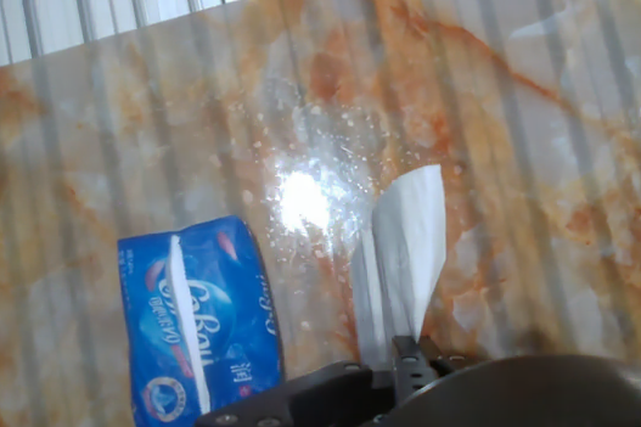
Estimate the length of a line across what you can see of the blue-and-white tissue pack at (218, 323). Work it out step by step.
True size ≈ 10.0 cm
Edge pixels: (129, 337), (274, 315)
Size in pixels = √((274 − 129)² + (337 − 315)²) = 147 px
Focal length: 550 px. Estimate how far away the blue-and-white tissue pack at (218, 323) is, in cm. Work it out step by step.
Depth = focal length × true size ÷ size in pixels = 550 × 10.0 ÷ 147 = 37.4 cm
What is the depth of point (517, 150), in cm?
43.3
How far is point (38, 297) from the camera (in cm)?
43.5
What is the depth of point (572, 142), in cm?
43.3
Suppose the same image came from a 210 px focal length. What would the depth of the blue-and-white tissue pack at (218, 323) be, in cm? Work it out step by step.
Depth = focal length × true size ÷ size in pixels = 210 × 10.0 ÷ 147 = 14.3 cm
